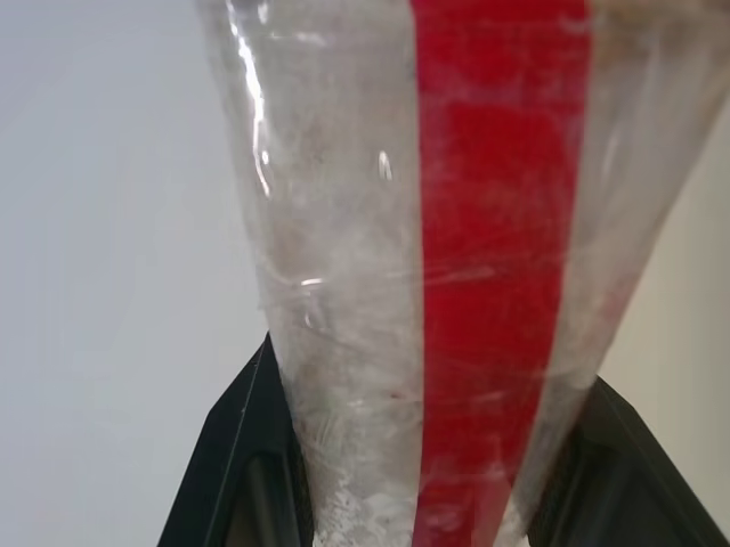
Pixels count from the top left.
Prompt: Please verify whether the lens is less than 10 cm from the surface at (x=282, y=386).
Response: yes

Prompt: how far is it the surface at (x=281, y=451) to the surface at (x=489, y=516)
Measure in centimetres.
Response: 3.3 cm

Prompt: Give the depth of the surface at (x=387, y=466) relative to the camera. Measure in centimetres.
Response: 6.6 cm

Prompt: How far away from the viewer does the surface at (x=299, y=524) sit? Measure in centimetres.
Response: 6.9 cm

Prompt: Guess how far the surface at (x=281, y=451) is from the lens. Measure in centimetres.
Response: 6.0 cm

Prompt: How long would a straight line from the surface at (x=444, y=523) to the surface at (x=299, y=524) be? Measure in centimetres.
Response: 2.2 cm

Prompt: How much distance separates the camera from the surface at (x=444, y=523)? Measure in centimetres.
Response: 6.6 cm

